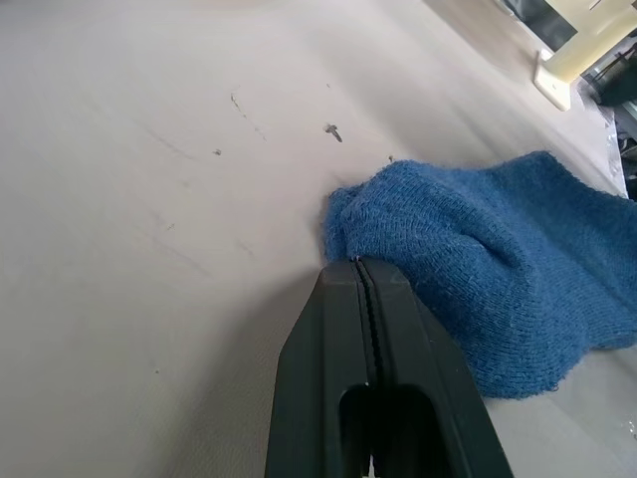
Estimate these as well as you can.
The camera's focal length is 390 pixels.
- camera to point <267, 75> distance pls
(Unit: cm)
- The camera is 14.0 centimetres from point <267, 75>.
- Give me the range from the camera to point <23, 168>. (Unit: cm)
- Roughly 7.7 centimetres from the viewpoint.
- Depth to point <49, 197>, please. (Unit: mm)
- The camera is 77 millimetres from point <49, 197>.
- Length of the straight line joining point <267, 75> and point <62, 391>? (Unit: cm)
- Estimated: 11.6 centimetres.
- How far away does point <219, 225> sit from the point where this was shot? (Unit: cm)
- Close to 9.5 centimetres.
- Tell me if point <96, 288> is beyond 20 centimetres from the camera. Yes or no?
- no
